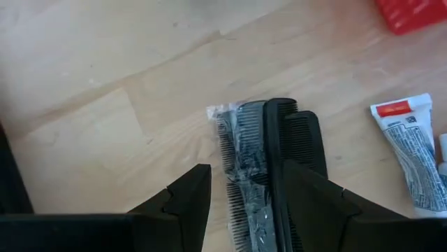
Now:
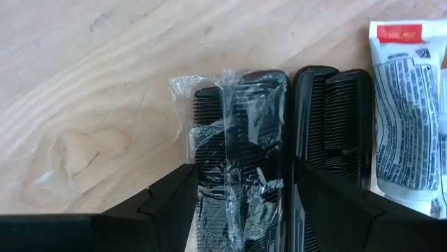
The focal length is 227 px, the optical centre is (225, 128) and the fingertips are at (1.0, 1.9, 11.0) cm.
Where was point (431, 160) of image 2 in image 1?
[439, 189]
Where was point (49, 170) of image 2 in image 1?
[190, 154]
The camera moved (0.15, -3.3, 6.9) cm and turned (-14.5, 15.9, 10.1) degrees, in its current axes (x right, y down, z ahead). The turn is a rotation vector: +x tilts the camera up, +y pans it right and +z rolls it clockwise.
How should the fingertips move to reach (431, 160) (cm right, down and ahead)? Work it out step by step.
Same point in image 1: (439, 189)
Lens distortion: small
Without the rotation = (439, 189) rotated by (14.5, -15.9, -10.1) degrees = (342, 99)
Parallax in x = 342 - 431 = -89 px
Pixels from centre = 342 - 225 = 117 px
Depth = (focal length * move right - pixels from centre * move ahead) / parallax = (227 * 0.15 - 117 * 6.9) / (-89) = (34.05 - 807.3) / (-89) = -773.25 / (-89) = 8.7 cm
Right of the camera = (x - centre x) * depth / focal length = (431 - 225) * 8.7 / 227 = 7.9 cm
Down from the camera = (y - centre y) * depth / focal length = (160 - 128) * 8.7 / 227 = 1.2 cm
Offset = (right, down, depth) - fingertips = (7.9, 1.2, 8.7) - (1.0, 1.9, 11.0) = (6.9, -0.7, -2.3) cm
Would closing now pinch that exact spot? no
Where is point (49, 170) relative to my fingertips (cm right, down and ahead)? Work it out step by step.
Same point in image 1: (190, 154)
Lens distortion: small
Without the rotation = (190, 154) rotated by (14.5, -15.9, -10.1) degrees = (121, 108)
Parallax in x = 121 - 49 = 72 px
Pixels from centre = 121 - 225 = -104 px
Depth = (focal length * move right - pixels from centre * move ahead) / parallax = (227 * 0.15 - (-104) * 6.9) / 72 = (34.05 - (-717.6)) / 72 = 751.65 / 72 = 10.4 cm
Right of the camera ~ -8.2 cm
Down from the camera ~ 2.0 cm
Offset = (right, down, depth) - fingertips = (-8.2, 2.0, 10.4) - (1.0, 1.9, 11.0) = (-9.2, 0.1, -0.6) cm
Would closing now pinch that exact spot? no
